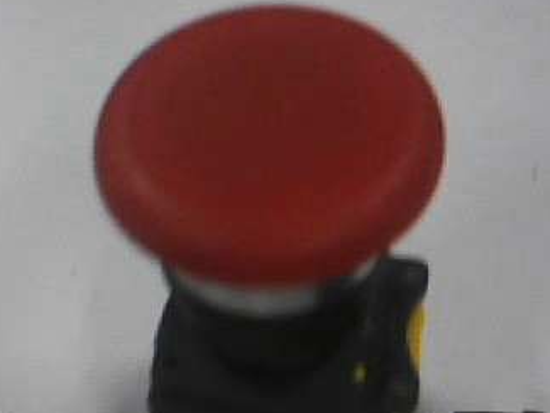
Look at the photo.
what's the gap in depth from the spot at pixel (200, 242) to the spot at pixel (46, 109)
Give it in mm. Answer in a sentence.
That's about 118 mm.

If you stretched a string from the spot at pixel (188, 11) straight to the spot at pixel (46, 109), how long would it be? Give it in mm. Tell me briefly.
Estimated: 44 mm.

Say the depth of the spot at pixel (452, 220). Give it in mm. Tell me briefly.
182 mm.

Could you estimate how far the spot at pixel (188, 11) is from the camera? Give it in mm. Tell me briefly.
213 mm from the camera.

Give an estimate of the distance between the spot at pixel (222, 261) and the spot at pixel (359, 236). Give it in mm. Tell me briefly.
Approximately 13 mm.

camera to the spot at pixel (222, 261) distance pls
Give it in mm. Answer in a sentence.
It's 79 mm away.

